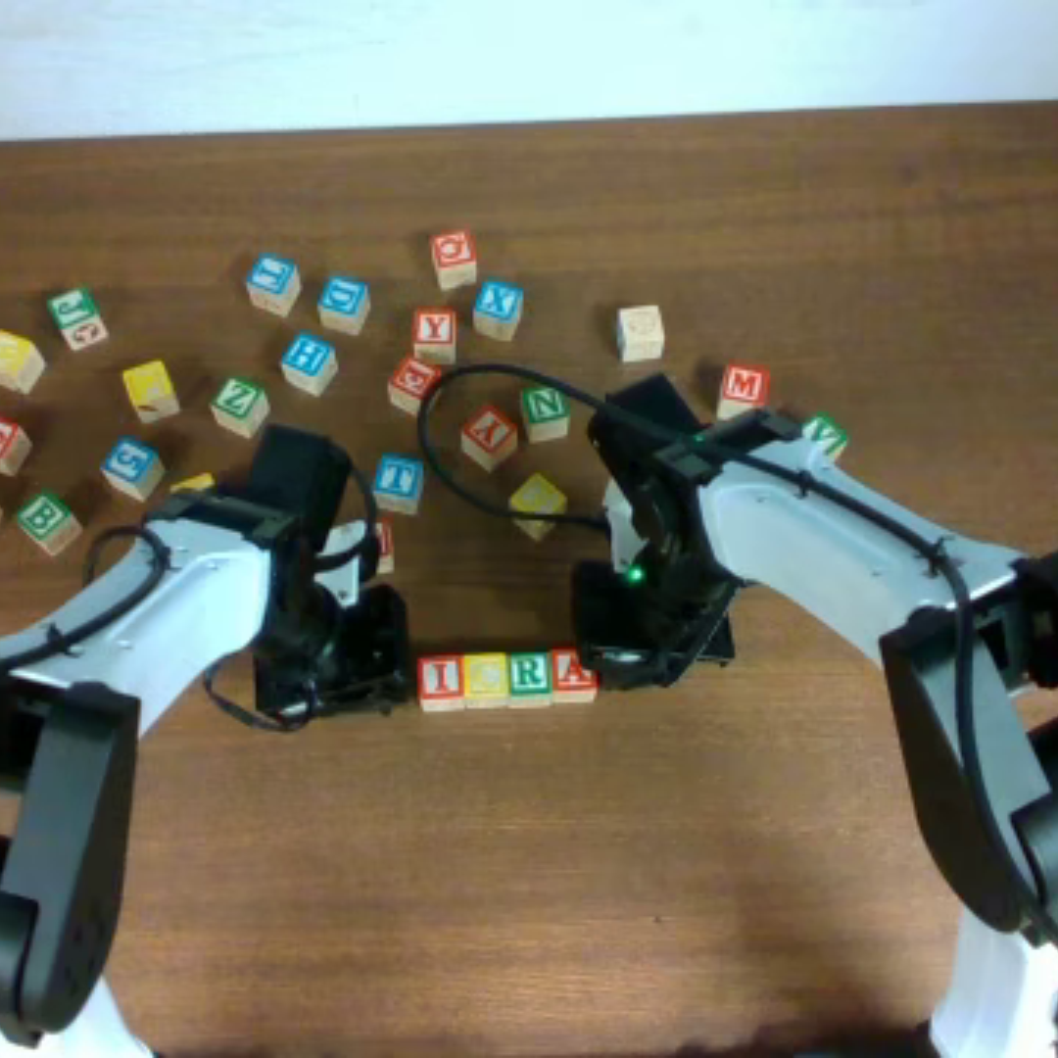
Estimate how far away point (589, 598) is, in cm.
83.2
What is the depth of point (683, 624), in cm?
80.0
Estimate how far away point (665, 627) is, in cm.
80.5
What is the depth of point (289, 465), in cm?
75.9
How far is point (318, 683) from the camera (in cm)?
81.4
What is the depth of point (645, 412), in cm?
76.8
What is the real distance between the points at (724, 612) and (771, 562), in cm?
22.4
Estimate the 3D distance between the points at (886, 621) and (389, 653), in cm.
36.2
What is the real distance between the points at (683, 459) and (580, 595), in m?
0.171
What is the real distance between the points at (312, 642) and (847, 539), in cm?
33.3
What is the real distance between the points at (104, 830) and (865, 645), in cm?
32.0
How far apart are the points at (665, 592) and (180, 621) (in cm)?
31.4
